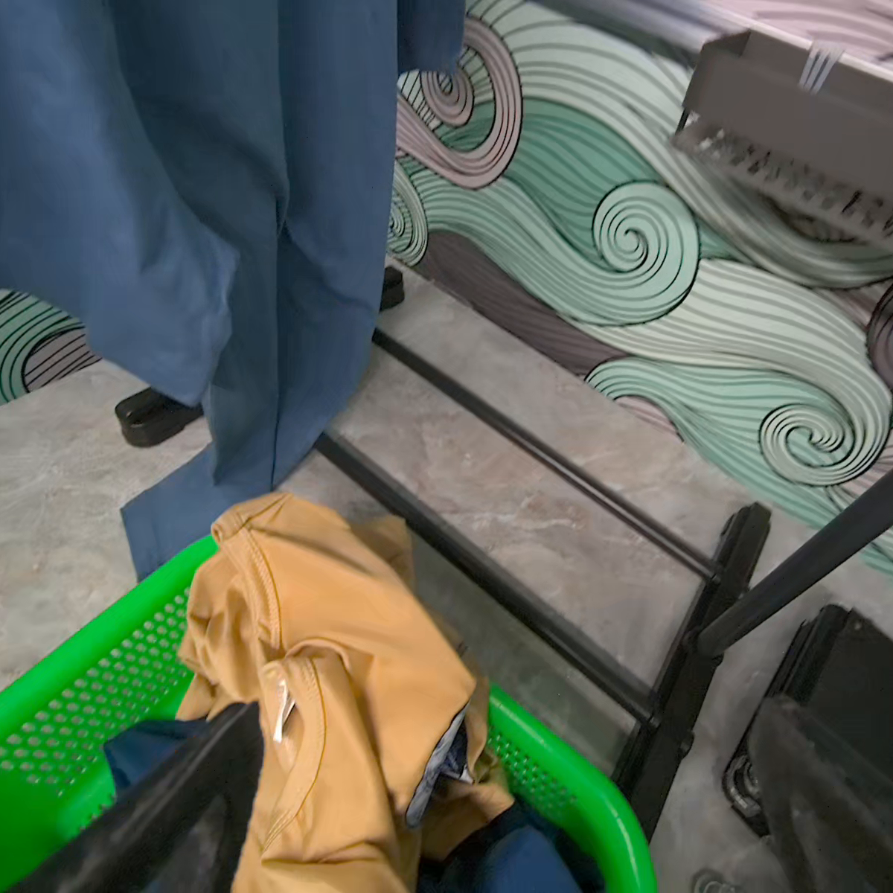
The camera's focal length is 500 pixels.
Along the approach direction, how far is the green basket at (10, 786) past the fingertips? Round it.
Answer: About 0.12 m.
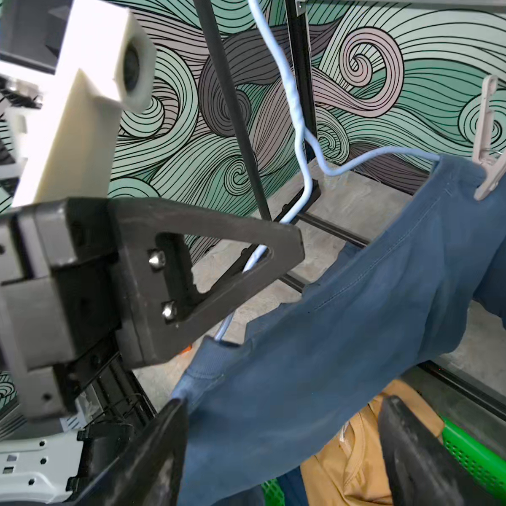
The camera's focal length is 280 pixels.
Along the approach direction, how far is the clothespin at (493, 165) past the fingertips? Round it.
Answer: About 0.15 m.
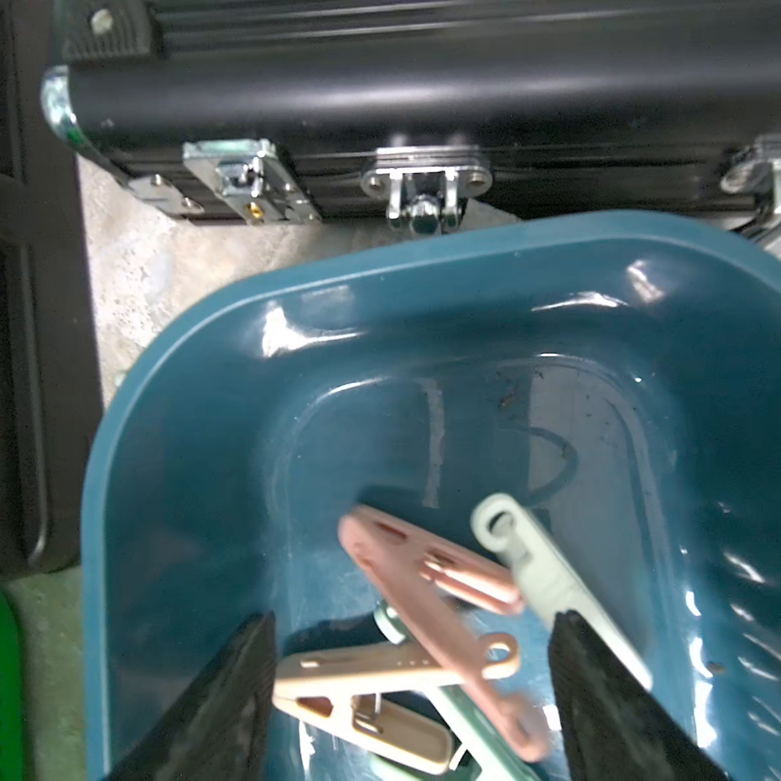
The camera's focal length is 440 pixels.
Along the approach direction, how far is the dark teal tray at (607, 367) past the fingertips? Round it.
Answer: About 0.07 m.
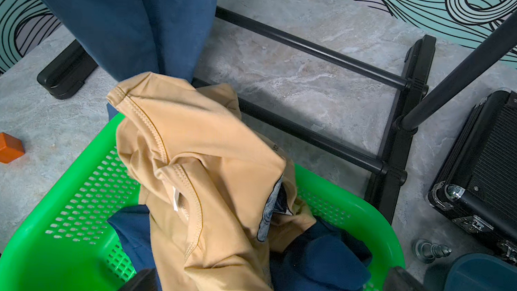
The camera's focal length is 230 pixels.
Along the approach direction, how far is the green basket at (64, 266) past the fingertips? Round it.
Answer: About 0.13 m.
